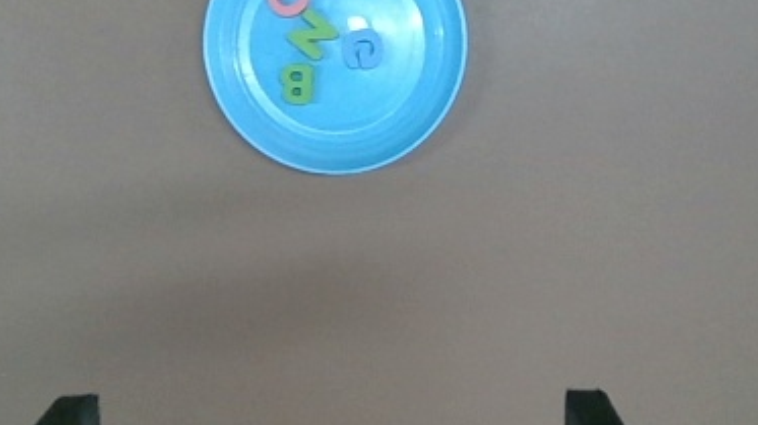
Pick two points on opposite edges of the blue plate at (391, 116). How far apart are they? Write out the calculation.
Physical size ≈ 20.0 cm
Opposite edges: (204, 42), (468, 42)
Apparent size = 468 - 204 = 264 px
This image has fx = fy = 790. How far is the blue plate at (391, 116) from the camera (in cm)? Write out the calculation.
Distance from the camera = focal length × physical size / apparent size = 790 × 20.0 / 264 = 59.8 cm
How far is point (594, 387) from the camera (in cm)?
62.0
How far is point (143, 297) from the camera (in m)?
0.630
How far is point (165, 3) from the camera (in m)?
0.618
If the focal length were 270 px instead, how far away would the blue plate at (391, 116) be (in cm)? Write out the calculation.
Distance from the camera = focal length × physical size / apparent size = 270 × 20.0 / 264 = 20.5 cm
